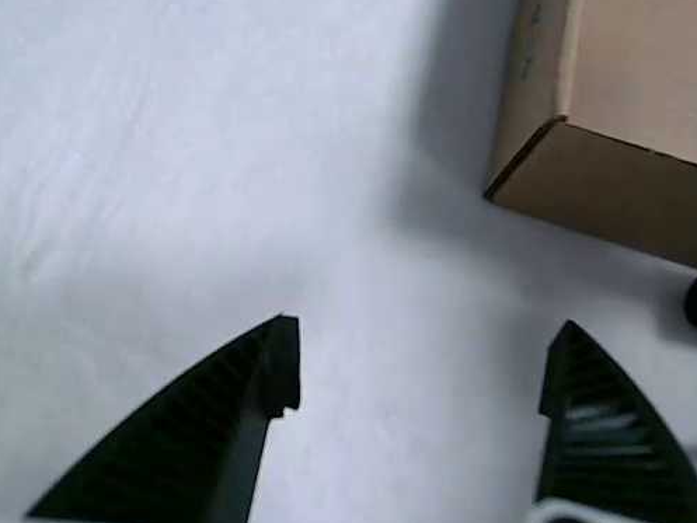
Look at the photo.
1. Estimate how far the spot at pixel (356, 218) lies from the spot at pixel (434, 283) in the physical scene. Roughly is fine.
about 3 cm
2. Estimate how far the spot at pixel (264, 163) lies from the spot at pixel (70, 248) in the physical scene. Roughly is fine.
about 7 cm
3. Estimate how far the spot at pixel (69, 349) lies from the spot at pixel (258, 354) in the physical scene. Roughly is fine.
about 9 cm
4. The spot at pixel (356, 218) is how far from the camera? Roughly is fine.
about 21 cm
